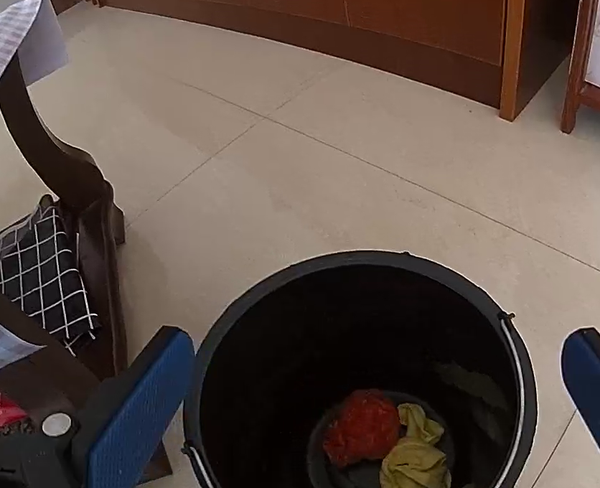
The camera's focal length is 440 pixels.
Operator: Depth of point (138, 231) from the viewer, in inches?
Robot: Approx. 31.3 inches
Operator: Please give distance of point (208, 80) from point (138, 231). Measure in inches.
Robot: Approx. 20.6 inches
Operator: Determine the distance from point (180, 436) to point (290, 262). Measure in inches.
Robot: Approx. 12.0 inches
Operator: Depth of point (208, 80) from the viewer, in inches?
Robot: Approx. 43.8 inches
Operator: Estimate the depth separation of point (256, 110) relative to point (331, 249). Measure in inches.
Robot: Approx. 11.3 inches
